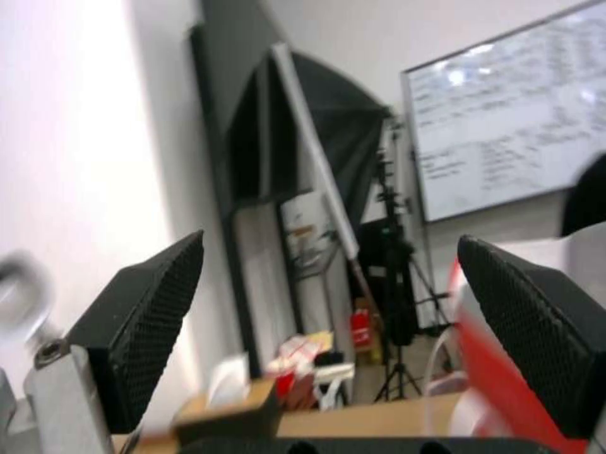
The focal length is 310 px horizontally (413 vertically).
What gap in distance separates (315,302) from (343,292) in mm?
633

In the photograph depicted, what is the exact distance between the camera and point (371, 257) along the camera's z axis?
2641 millimetres

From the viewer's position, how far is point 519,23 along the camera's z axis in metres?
2.199

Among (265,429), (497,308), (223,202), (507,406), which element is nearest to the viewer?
(497,308)

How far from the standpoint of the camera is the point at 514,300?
0.291 feet

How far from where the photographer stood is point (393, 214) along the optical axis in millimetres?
1923

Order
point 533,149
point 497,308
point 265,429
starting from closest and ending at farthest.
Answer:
point 497,308 < point 265,429 < point 533,149

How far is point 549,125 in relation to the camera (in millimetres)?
2120

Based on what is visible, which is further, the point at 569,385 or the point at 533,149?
the point at 533,149

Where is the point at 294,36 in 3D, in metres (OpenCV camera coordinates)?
(-0.084, -1.212, 2.568)

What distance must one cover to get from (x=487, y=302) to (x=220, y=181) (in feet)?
2.452

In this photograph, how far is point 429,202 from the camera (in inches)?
91.91

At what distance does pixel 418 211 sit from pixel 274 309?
5.133ft

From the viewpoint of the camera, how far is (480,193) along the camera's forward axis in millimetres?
2249

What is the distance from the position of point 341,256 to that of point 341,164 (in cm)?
140.9

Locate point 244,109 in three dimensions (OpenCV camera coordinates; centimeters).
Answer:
(-17.1, -25.8, 88.0)

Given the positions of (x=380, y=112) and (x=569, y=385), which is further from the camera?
(x=380, y=112)

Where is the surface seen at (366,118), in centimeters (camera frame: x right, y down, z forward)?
(25.1, -33.6, 124.5)

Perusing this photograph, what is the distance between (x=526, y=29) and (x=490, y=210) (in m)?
0.961

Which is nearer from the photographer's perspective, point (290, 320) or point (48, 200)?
point (48, 200)

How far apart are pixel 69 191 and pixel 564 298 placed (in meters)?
1.028

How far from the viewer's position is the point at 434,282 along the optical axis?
255.1 centimetres

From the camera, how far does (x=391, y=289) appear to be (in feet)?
6.857
